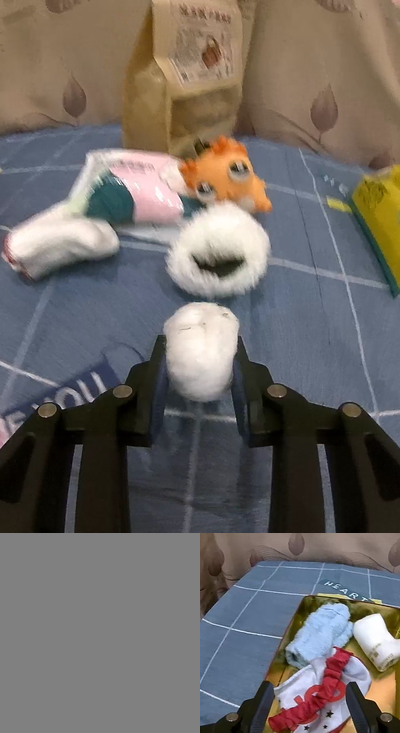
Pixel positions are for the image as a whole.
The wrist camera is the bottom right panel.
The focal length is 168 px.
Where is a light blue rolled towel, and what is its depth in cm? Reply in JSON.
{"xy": [320, 634], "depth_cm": 21.9}
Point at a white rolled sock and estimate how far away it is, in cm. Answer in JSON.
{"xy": [380, 642], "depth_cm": 21.2}
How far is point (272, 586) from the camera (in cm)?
36.9
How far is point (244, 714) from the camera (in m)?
0.078
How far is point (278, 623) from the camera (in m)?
0.292
